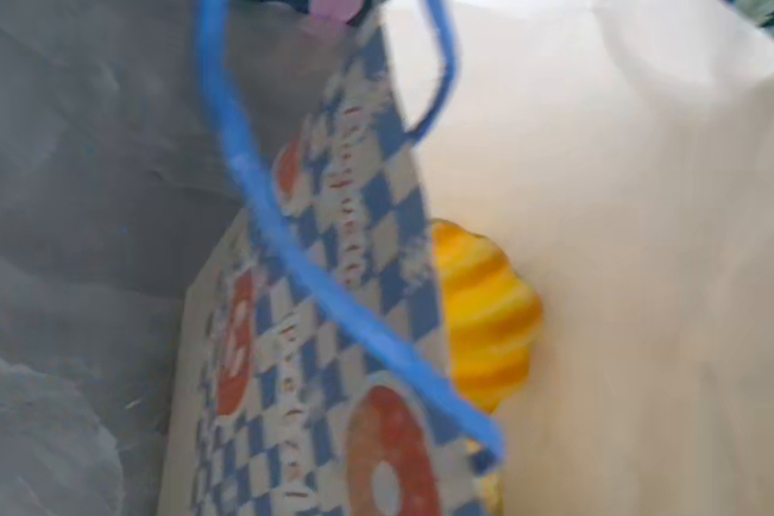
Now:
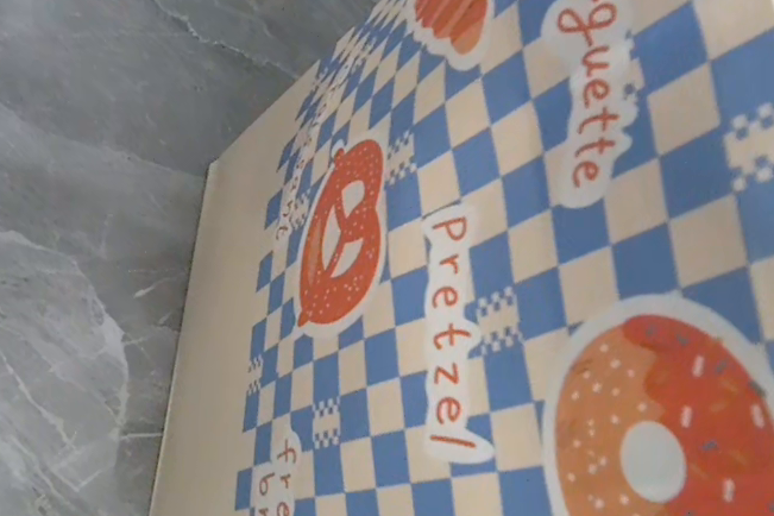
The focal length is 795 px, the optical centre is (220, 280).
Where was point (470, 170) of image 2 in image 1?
[295, 289]
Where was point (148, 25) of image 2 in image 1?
[128, 179]
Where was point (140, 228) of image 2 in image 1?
[128, 351]
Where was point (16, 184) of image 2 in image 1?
[20, 326]
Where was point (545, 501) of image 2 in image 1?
out of view
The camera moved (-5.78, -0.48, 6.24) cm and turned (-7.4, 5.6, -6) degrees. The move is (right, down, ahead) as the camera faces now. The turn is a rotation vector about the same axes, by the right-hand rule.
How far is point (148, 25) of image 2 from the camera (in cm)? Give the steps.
Same point in image 1: (128, 179)
Lens distortion: small, but non-square pixels can throw off triangulation
Depth by eye ~ 42.1 cm
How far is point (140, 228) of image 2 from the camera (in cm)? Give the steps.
Same point in image 1: (128, 351)
Lens distortion: small
Corrected for the turn = (128, 351) rotated by (7.4, -5.6, 6) degrees = (47, 234)
Disparity in x = 47 - 140 = -93 px
Pixels from centre = 47 - 220 = -173 px
Depth = (focal length * move right - pixels from centre * move ahead) / disparity = (795 * (-5.78) - (-173) * 6.24) / (-93) = (-4595.1 - (-1079.52)) / (-93) = -3515.58 / (-93) = 37.8 cm
